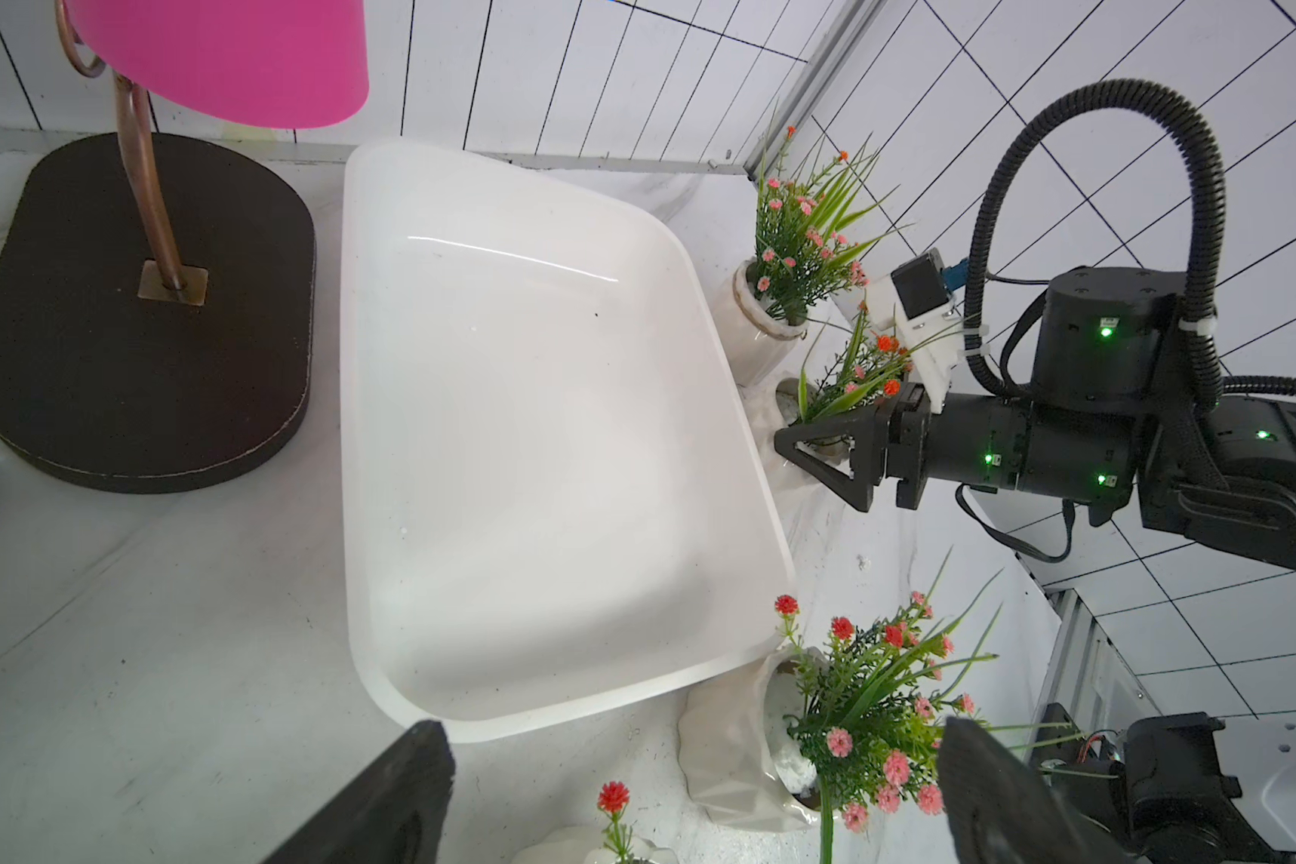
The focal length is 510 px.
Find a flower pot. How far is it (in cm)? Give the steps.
Location: (757, 341)
Edges: (719, 287), (778, 364)
Size in pixels = √((778 - 719)² + (364 - 287)²) = 97 px
Real size ≈ 8.7 cm
Depth = focal length × real size / size in pixels = 510 × 8.7 / 97 = 45.7 cm
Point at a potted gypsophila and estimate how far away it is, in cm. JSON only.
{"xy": [802, 265], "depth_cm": 44.6}
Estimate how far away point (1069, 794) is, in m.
0.44
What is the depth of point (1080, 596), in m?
0.66
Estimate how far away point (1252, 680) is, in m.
0.56
